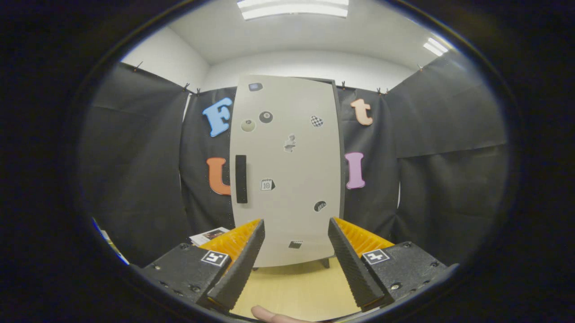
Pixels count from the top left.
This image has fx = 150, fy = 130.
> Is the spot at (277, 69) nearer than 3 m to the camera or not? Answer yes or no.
yes
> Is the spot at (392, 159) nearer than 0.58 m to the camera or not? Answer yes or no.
no
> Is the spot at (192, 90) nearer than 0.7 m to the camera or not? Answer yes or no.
no
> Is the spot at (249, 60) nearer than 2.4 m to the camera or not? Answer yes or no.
yes
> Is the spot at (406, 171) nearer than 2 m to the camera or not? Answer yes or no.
yes
